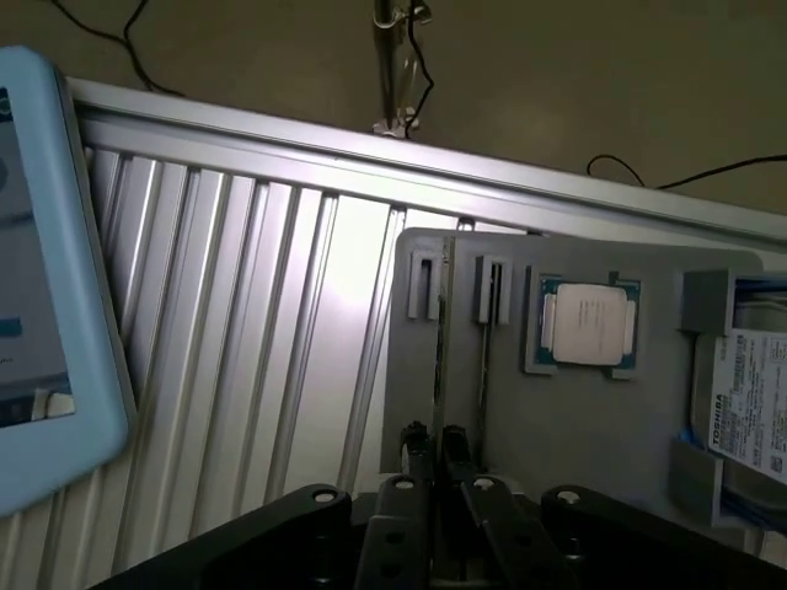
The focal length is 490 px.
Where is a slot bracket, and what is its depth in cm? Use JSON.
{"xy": [424, 289], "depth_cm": 26.3}
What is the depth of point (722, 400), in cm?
22.6
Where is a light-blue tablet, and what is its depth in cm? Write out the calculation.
Pixel: (49, 272)
Edges: (67, 89), (67, 482)
Apparent size = 482 - 89 = 393 px
True size ≈ 19.6 cm
Depth = focal length * true size / apparent size = 490 * 19.6 / 393 = 24.4 cm
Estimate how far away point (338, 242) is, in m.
0.274
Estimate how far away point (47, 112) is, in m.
0.229
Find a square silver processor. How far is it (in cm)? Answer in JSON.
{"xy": [589, 325], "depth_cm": 25.2}
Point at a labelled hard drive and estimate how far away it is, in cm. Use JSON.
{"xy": [749, 419], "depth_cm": 20.8}
